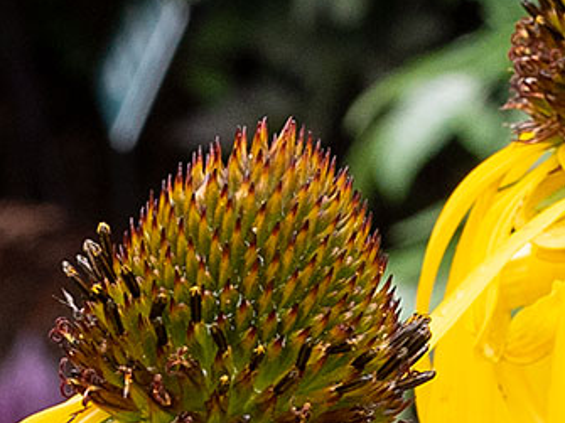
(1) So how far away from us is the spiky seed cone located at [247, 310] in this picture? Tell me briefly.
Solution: Roughly 0.210 meters from the viewpoint.
